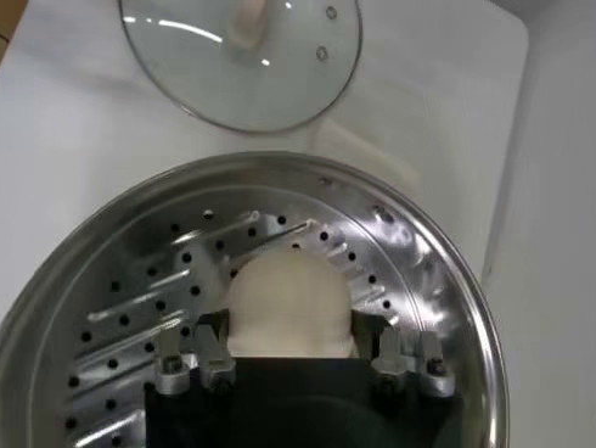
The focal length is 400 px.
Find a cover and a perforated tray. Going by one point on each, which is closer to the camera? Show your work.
Cover: at (240, 55), depth ~ 46.2 cm
Perforated tray: at (134, 329), depth ~ 26.5 cm
Compare the depths: 26.5 < 46.2
Answer: perforated tray
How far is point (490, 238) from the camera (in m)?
0.541
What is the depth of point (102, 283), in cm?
26.0
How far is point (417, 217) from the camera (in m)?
0.253
